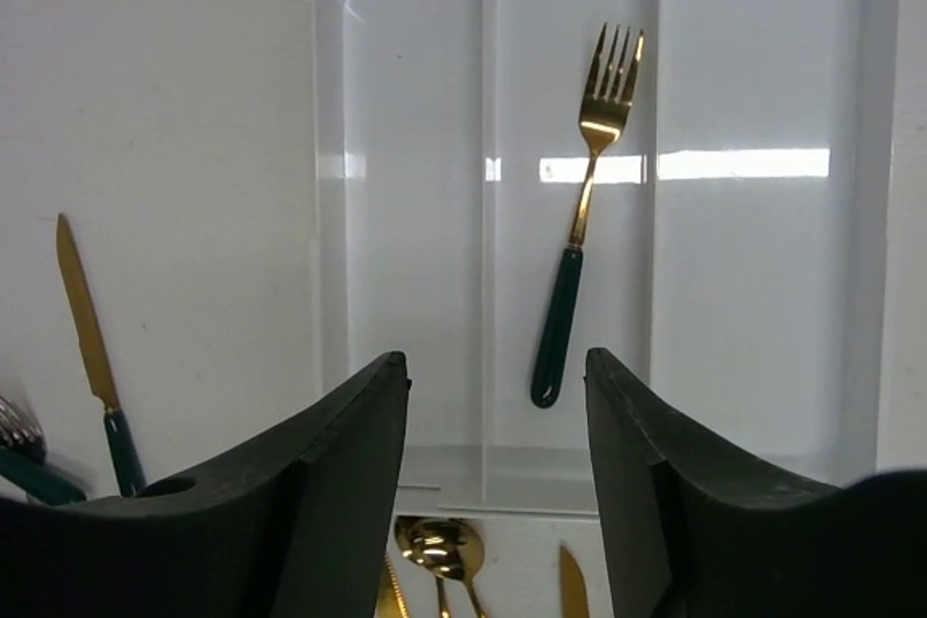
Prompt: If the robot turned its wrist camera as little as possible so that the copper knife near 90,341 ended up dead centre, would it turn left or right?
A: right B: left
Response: B

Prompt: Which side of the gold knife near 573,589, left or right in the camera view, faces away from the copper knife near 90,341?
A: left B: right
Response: B

